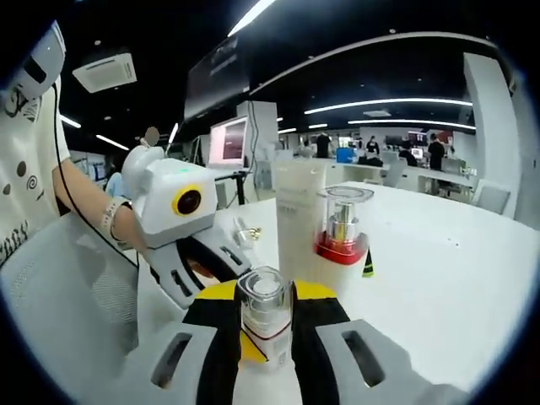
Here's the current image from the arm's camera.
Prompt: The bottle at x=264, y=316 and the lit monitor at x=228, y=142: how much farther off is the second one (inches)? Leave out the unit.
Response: 28.3

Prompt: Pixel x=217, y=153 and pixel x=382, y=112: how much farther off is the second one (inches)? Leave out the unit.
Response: 119.8

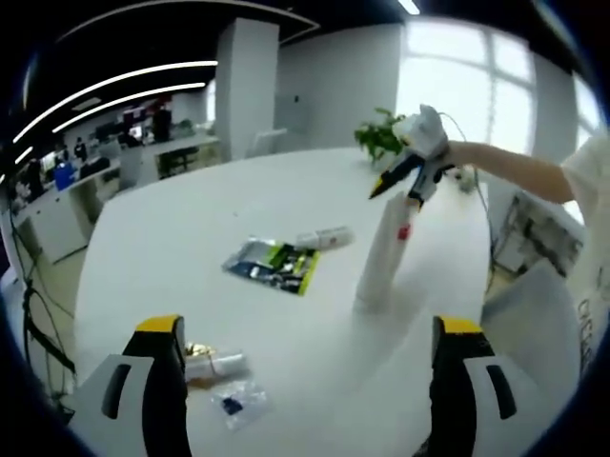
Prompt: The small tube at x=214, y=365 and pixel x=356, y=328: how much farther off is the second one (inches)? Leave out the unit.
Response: 3.5

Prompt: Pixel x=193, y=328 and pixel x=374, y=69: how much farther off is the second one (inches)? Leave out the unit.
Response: 67.1

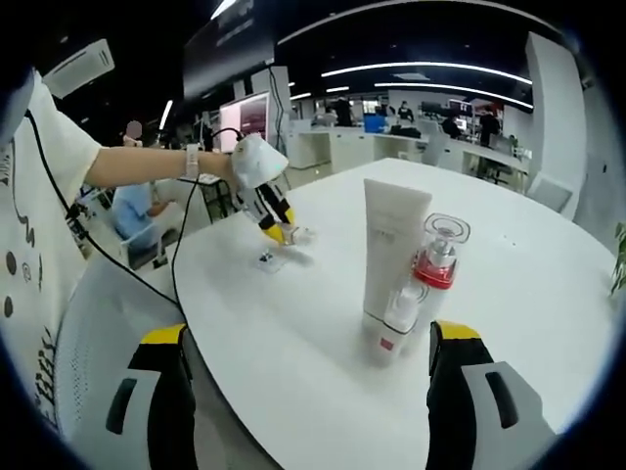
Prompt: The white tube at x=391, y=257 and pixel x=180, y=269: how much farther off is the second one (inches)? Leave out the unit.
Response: 8.6

